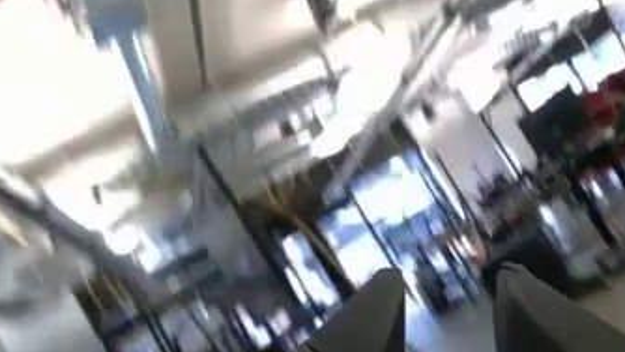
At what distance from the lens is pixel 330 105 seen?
16.814 feet

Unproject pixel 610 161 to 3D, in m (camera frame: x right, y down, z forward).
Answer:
(2.275, -0.108, 4.347)

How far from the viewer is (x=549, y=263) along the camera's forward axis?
455.0 cm

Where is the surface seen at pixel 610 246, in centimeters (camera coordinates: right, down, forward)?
(235.8, 55.5, 449.5)

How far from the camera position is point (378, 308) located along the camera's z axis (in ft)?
0.282

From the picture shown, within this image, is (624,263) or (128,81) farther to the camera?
(624,263)

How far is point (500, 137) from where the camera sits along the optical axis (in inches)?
191.56

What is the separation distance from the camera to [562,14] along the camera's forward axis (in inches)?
191.75

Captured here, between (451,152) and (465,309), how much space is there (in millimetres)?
1306

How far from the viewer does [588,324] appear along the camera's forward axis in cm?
7.6

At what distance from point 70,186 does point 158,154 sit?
2.041 ft

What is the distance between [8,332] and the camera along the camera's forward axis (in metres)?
4.140

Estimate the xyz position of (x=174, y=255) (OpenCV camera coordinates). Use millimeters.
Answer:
(-1000, 596, 4696)

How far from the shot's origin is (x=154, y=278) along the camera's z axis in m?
4.595

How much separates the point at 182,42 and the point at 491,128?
2.522 metres

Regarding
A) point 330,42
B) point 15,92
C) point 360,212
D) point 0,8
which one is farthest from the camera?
point 360,212

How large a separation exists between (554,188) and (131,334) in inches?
132.46

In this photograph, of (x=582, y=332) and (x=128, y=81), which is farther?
(x=128, y=81)

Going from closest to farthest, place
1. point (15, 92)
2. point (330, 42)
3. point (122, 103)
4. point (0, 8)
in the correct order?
1. point (0, 8)
2. point (15, 92)
3. point (122, 103)
4. point (330, 42)

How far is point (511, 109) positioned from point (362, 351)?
16.743ft

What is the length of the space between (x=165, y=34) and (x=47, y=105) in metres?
0.788

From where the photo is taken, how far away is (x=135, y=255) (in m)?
4.649
